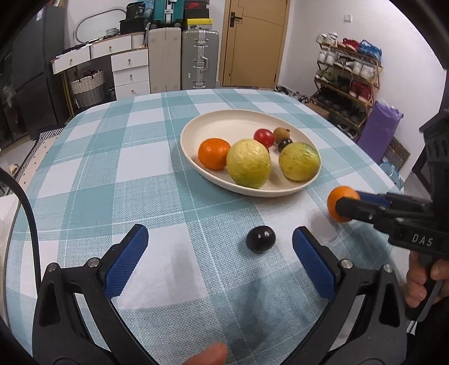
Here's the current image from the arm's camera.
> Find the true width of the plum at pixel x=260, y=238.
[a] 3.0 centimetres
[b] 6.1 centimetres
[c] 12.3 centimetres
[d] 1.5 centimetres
a
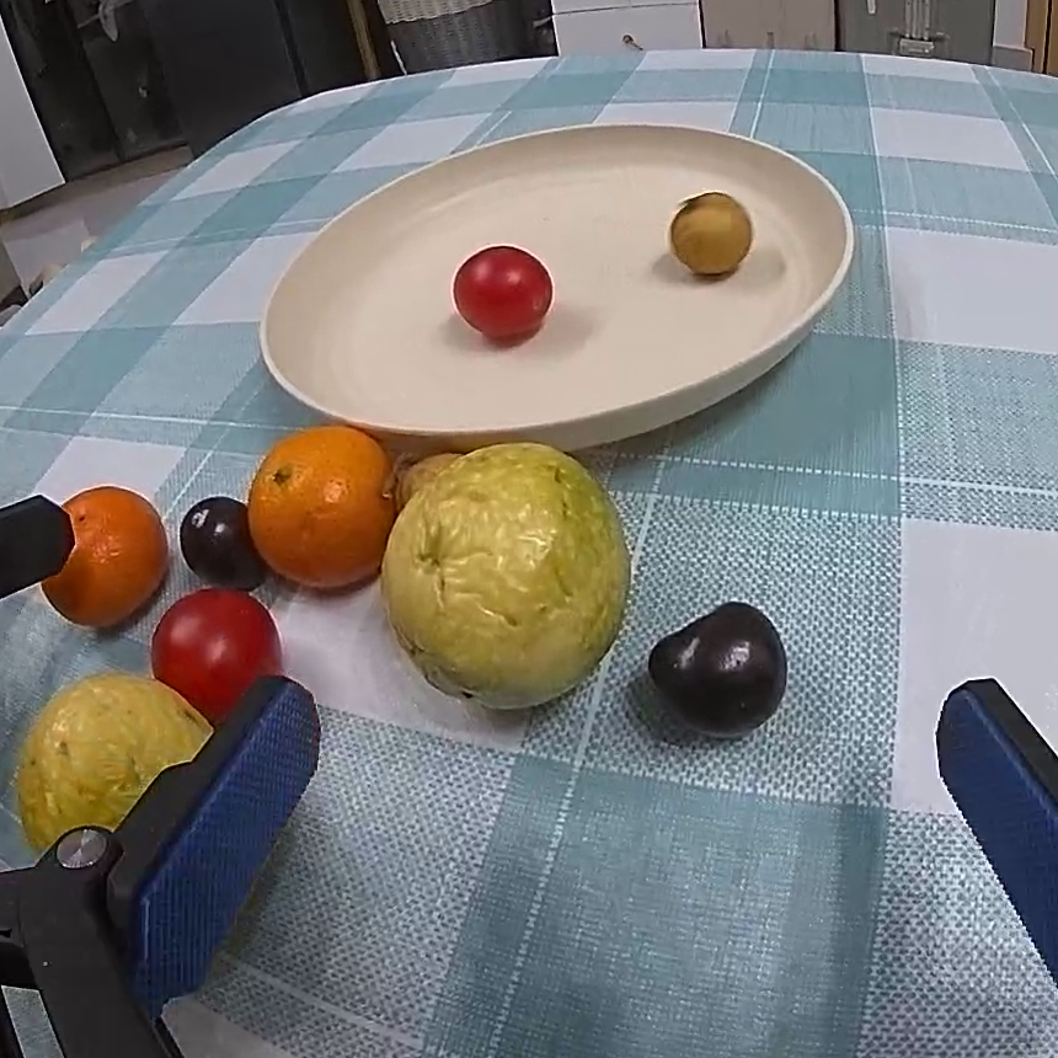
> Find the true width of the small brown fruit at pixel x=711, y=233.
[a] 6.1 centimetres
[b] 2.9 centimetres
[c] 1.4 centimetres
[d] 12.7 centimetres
b
